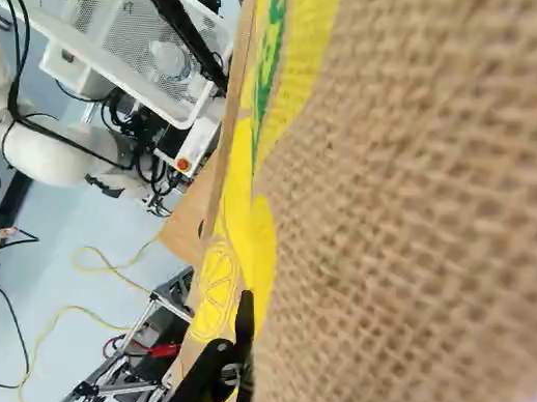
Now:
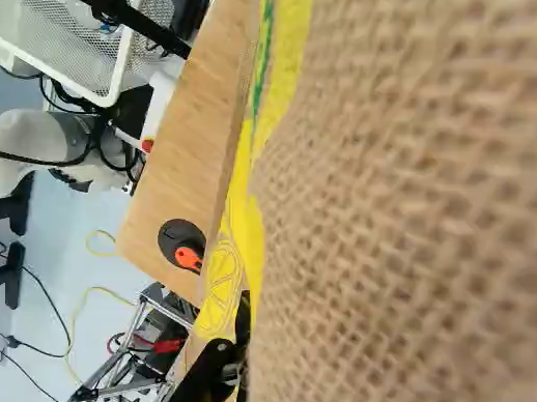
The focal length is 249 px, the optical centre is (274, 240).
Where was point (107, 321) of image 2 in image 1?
[77, 345]
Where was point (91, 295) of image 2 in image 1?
[65, 315]
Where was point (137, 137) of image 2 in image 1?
[173, 157]
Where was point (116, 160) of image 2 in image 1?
[146, 174]
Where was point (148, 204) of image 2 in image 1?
[196, 201]
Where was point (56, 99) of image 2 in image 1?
[109, 122]
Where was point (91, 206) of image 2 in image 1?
[86, 222]
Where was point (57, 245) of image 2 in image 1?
[38, 259]
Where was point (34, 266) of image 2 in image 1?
[5, 282]
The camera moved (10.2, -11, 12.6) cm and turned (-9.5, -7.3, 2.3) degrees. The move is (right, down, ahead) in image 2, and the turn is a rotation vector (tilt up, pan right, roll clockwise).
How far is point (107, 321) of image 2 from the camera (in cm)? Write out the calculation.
Match in image 1: (77, 345)
Lens distortion: small
Without the rotation = (77, 345) rotated by (9.5, 7.3, -2.3) degrees = (135, 299)
Shift in x = 135 − 107 = 28 px
Pixels from centre = 135 − 274 = -139 px
Depth = (focal length × move right − pixels from centre × move ahead) / shift = (249 × 10.2 − (-139) × 12.6) / 28 = (2539.8 − (-1751.4)) / 28 = 4291.2 / 28 = 153.3 cm
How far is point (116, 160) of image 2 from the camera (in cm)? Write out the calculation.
Match in image 1: (146, 174)
Lens distortion: small
Without the rotation = (146, 174) rotated by (9.5, 7.3, -2.3) degrees = (175, 137)
Shift in x = 175 − 116 = 59 px
Pixels from centre = 175 − 274 = -99 px
Depth = (focal length × move right − pixels from centre × move ahead) / shift = (249 × 10.2 − (-99) × 12.6) / 59 = (2539.8 − (-1247.4)) / 59 = 3787.2 / 59 = 64.2 cm
